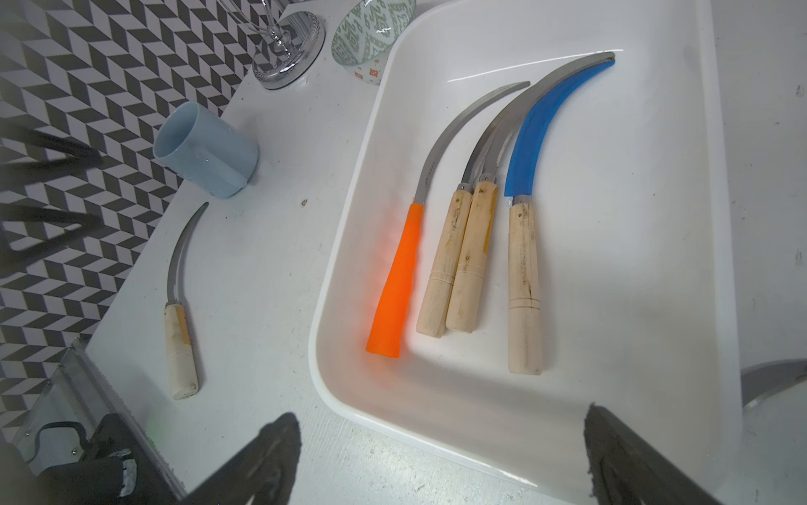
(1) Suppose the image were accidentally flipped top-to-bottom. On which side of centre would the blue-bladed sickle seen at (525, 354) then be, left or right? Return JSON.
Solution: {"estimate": "right"}
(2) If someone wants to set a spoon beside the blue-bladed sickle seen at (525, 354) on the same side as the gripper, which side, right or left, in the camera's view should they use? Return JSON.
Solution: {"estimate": "left"}
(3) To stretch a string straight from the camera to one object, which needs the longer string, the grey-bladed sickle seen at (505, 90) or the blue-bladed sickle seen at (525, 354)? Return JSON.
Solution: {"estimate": "the grey-bladed sickle"}
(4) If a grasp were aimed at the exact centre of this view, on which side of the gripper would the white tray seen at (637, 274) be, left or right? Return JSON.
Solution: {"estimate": "right"}
